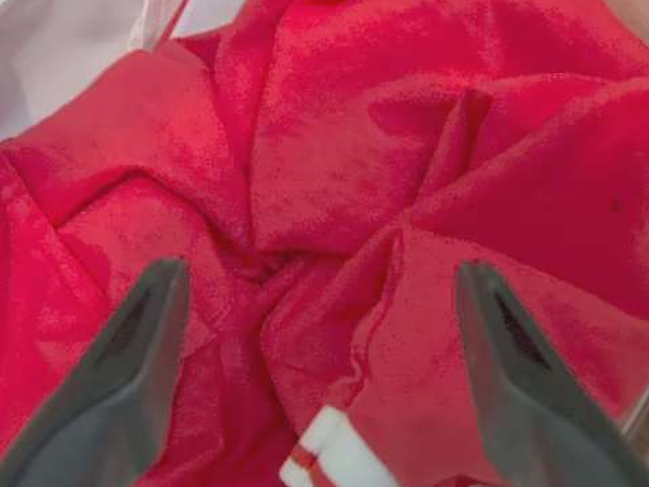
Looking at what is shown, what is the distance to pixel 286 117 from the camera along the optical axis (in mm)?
185

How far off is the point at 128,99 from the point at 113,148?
0.017 m

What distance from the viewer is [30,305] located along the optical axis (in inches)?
7.22

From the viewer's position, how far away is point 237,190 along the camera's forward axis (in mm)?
193

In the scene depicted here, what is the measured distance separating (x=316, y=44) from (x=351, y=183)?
40 millimetres

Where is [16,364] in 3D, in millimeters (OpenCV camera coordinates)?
(-84, 33, 179)

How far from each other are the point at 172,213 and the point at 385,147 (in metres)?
0.064

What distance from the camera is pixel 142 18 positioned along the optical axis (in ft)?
0.783

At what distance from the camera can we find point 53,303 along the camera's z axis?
184mm

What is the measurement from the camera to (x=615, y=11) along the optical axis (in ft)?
0.706

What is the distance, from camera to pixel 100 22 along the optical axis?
0.234m

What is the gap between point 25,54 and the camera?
216 mm

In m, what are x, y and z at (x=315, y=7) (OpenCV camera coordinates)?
(-0.003, -0.068, 0.191)

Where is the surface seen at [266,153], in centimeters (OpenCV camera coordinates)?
(-1.6, -2.5, 18.7)

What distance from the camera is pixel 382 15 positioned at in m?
0.182
